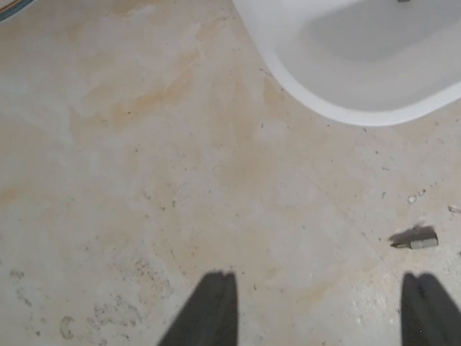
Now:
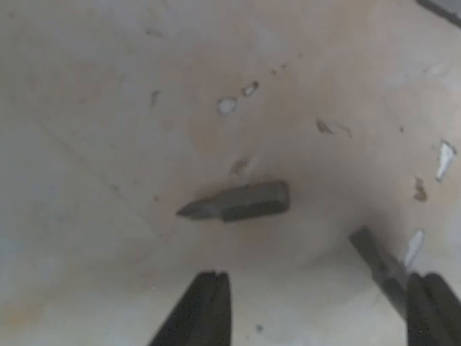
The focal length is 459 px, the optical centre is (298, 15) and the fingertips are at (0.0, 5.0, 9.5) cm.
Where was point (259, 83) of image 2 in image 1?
[425, 190]
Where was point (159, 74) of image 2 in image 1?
[386, 185]
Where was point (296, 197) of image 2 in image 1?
[440, 240]
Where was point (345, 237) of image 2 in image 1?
[460, 259]
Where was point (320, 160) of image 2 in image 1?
[450, 224]
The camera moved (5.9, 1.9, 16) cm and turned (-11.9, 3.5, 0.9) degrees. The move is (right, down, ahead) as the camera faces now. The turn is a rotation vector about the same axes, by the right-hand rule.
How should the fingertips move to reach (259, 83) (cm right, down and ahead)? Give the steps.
Same point in image 1: (425, 190)
Lens distortion: small
Corrected for the turn = (425, 190) rotated by (11.9, -3.5, -0.9) degrees = (391, 84)
Disparity in x = 391 - 259 = 132 px
Pixels from centre = 391 - 298 = 93 px
Depth = (focal length * move right - pixels from centre * move ahead) / disparity = (459 * 5.9 - 93 * 16) / 132 = (2708.1 - 1488) / 132 = 1220.1 / 132 = 9.2 cm
Right of the camera = (x - centre x) * depth / focal length = (259 - 298) * 9.2 / 459 = -0.8 cm
Down from the camera = (y - centre y) * depth / focal length = (83 - 15) * 9.2 / 459 = 1.4 cm
From the fingertips = (right, down, depth) - fingertips = (-0.8, 1.4, 9.2) - (0.0, 5.0, 9.5) = (-0.8, -3.6, -0.3) cm
Between the fingers? no
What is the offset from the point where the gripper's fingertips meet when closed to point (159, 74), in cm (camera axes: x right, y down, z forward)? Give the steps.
Same point in image 1: (386, 185)
Lens distortion: small
Corrected for the turn = (386, 185) rotated by (11.9, -3.5, -0.9) degrees = (355, 81)
Disparity in x = 355 - 159 = 196 px
Pixels from centre = 355 - 298 = 57 px
Depth = (focal length * move right - pixels from centre * move ahead) / disparity = (459 * 5.9 - 57 * 16) / 196 = (2708.1 - 912) / 196 = 1796.1 / 196 = 9.2 cm
Right of the camera = (x - centre x) * depth / focal length = (159 - 298) * 9.2 / 459 = -2.8 cm
Down from the camera = (y - centre y) * depth / focal length = (74 - 15) * 9.2 / 459 = 1.2 cm
From the fingertips = (right, down, depth) - fingertips = (-2.8, 1.2, 9.2) - (0.0, 5.0, 9.5) = (-2.8, -3.8, -0.3) cm
Between the fingers? no
